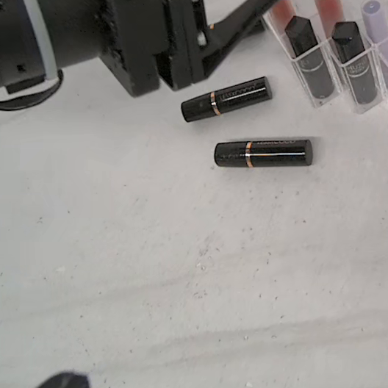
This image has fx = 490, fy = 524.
Compute the depth of point (354, 209) in camera coordinates.
14.0 inches.

How much distance separates the camera from point (314, 154)?
15.4 inches.

Between point (48, 155) and point (144, 376), which is nearer the lens?
Point (144, 376).

